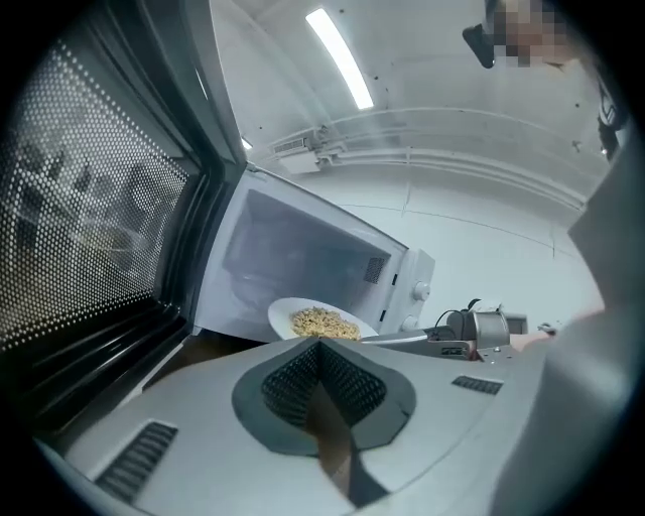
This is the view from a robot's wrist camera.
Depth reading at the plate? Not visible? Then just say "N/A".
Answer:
175 millimetres
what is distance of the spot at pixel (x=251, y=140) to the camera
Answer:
3028 millimetres
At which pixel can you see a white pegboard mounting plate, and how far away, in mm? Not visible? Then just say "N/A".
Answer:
N/A
